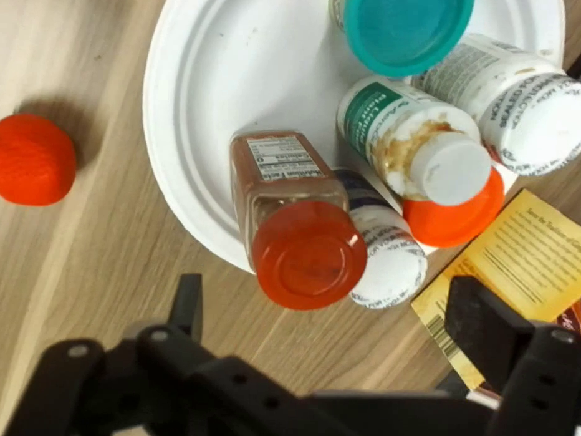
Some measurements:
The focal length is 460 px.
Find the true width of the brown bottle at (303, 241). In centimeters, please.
4.7 centimeters.
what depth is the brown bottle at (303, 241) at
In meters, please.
0.169 meters.
